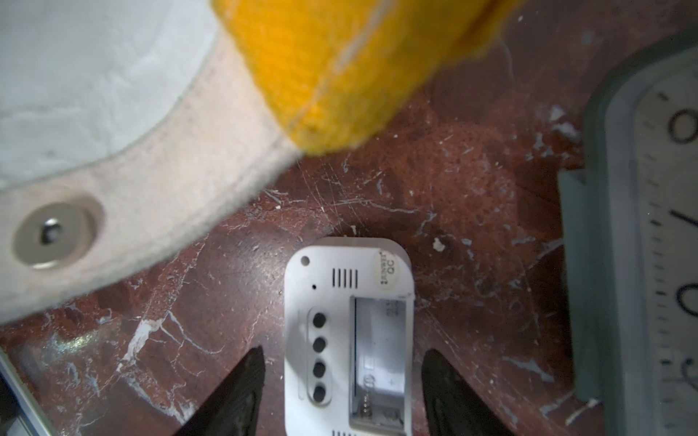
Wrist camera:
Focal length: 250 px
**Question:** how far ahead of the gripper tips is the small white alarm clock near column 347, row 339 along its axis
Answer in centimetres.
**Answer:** 0.8

